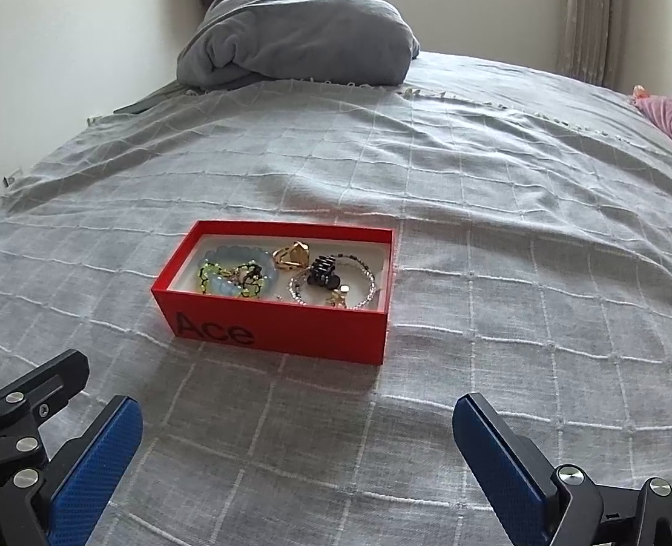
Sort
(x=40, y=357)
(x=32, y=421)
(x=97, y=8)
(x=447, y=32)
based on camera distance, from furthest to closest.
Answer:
(x=447, y=32)
(x=97, y=8)
(x=40, y=357)
(x=32, y=421)

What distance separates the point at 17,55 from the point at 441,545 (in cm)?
174.0

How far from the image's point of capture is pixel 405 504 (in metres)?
0.196

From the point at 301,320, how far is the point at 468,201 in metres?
0.286

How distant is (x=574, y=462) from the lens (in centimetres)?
20.0

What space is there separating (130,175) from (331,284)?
17.42 inches

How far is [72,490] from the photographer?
5.7cm

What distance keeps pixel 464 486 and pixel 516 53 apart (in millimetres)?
2520

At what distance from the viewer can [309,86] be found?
787 mm

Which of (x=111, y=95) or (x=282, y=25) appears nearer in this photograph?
(x=282, y=25)

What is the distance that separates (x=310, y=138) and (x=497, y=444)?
0.563 meters

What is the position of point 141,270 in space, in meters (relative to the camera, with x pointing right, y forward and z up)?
(-0.206, 0.359, 0.005)

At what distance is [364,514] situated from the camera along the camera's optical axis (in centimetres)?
19.2

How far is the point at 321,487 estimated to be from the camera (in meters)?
0.206

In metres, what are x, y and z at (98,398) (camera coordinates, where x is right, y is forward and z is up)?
(-0.191, 0.247, -0.101)

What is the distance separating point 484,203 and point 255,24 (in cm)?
68.4

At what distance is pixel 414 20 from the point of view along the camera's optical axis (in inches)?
75.69

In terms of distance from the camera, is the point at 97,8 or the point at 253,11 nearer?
the point at 253,11

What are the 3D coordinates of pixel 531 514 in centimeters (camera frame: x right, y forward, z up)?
(4.6, 6.2, -5.3)

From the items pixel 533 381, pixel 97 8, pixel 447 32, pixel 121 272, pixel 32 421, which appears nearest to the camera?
pixel 32 421

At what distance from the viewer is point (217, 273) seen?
29.3 centimetres

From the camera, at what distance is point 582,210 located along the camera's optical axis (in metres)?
0.428

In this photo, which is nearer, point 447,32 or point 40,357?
point 40,357
